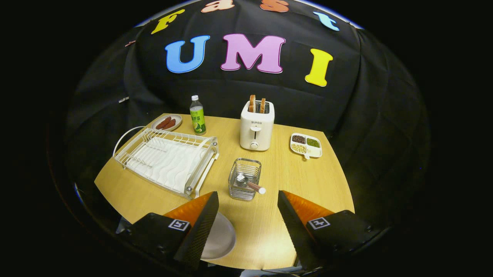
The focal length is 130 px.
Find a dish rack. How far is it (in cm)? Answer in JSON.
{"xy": [170, 157], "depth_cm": 41.4}
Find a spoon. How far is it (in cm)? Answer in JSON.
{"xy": [242, 179], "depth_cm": 33.6}
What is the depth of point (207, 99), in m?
0.708
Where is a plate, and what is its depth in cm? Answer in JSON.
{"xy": [175, 116], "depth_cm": 66.6}
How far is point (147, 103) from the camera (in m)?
0.713
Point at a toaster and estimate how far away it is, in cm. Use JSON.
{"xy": [257, 122], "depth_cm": 40.2}
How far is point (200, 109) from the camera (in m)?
0.479
